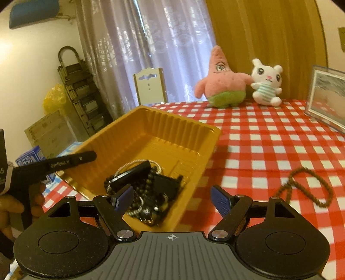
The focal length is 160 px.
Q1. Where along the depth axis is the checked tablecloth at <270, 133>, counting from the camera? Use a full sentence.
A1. The estimated depth of the checked tablecloth at <270, 133> from the camera is 36.5cm.

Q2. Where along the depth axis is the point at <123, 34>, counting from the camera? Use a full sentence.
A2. The estimated depth of the point at <123, 34> from the camera is 143.5cm.

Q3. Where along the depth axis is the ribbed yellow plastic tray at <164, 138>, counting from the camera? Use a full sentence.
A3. The estimated depth of the ribbed yellow plastic tray at <164, 138> from the camera is 39.6cm.

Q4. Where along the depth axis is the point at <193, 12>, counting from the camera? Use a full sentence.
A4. The estimated depth of the point at <193, 12> from the camera is 108.3cm.

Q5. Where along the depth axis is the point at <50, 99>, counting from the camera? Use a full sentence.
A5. The estimated depth of the point at <50, 99> from the camera is 139.6cm.

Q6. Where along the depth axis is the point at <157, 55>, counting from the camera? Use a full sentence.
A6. The estimated depth of the point at <157, 55> from the camera is 147.3cm.

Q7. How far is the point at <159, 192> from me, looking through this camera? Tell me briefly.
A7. The point at <159, 192> is at a depth of 23.4cm.

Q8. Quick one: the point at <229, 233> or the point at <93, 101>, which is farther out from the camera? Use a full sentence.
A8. Depth comparison of the point at <93, 101> and the point at <229, 233>: the farther is the point at <93, 101>.

